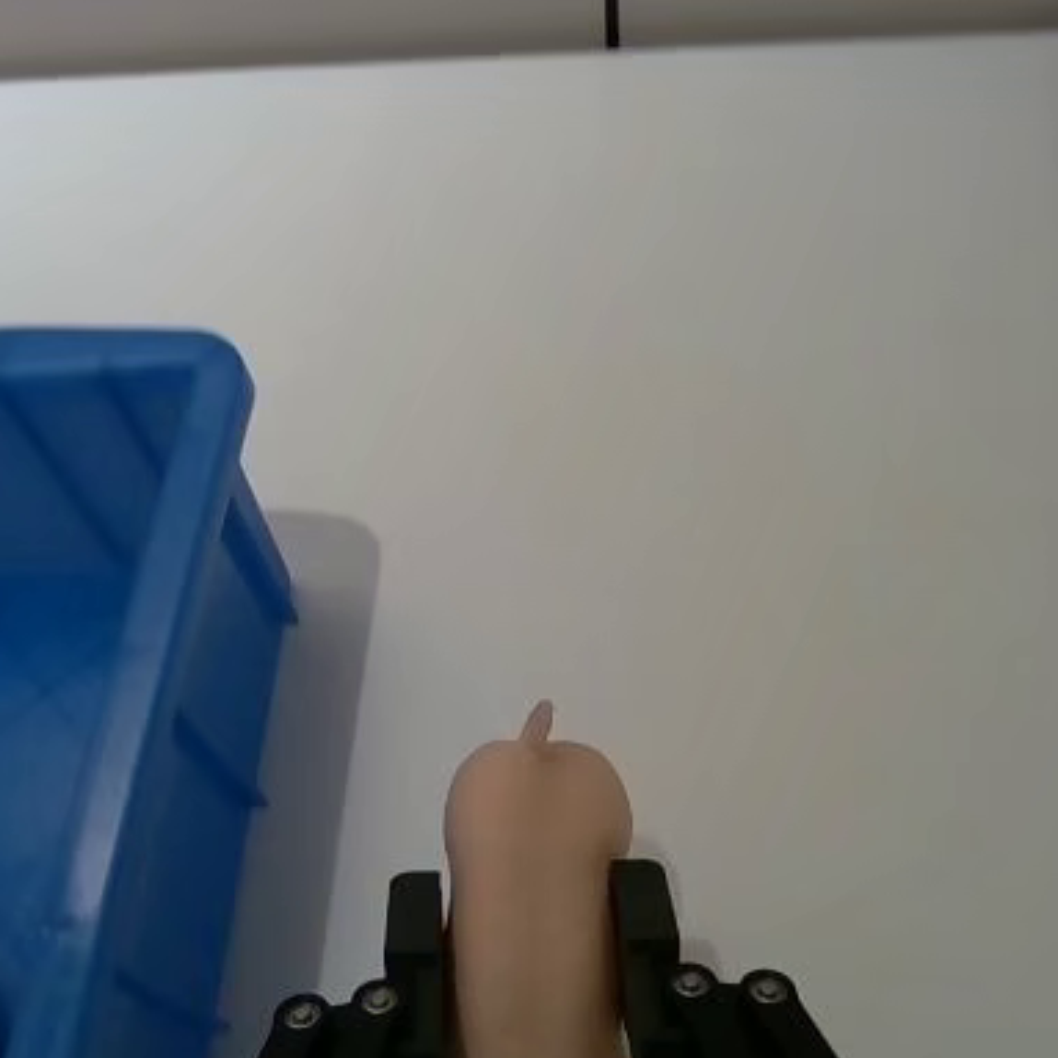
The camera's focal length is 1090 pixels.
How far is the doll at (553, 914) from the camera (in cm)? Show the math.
Real size: about 2.3 cm
Endpoints: (452, 916), (610, 913)
Size in the image = sqrt((610 - 452)^2 + (916 - 913)^2) = 158 px
Distance from the camera = focal length * real size / size in the image = 1090 * 2.3 / 158 = 15.9 cm
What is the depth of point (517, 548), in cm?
27.2
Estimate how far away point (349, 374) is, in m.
0.310
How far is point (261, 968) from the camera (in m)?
0.222
